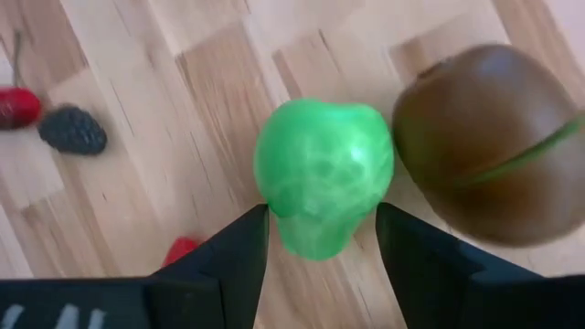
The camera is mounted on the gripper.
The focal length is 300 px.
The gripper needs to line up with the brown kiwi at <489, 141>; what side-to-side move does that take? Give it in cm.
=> right by 4.2
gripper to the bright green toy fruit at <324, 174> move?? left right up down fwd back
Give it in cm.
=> left by 0.1, then up by 1.8, then back by 0.3
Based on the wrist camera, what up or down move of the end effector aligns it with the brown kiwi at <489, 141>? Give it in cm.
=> up by 3.4
